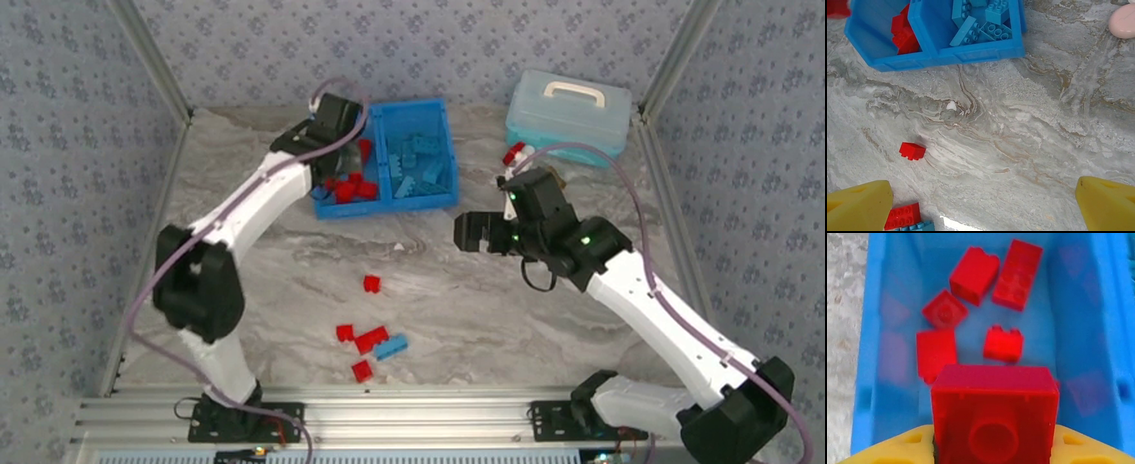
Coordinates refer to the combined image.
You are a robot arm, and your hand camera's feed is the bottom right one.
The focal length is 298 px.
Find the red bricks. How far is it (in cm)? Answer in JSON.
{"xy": [975, 276], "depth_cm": 26.1}
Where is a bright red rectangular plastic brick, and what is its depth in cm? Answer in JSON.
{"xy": [994, 401], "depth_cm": 7.6}
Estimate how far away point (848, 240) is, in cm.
30.8
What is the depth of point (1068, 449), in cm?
7.4
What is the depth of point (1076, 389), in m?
0.220
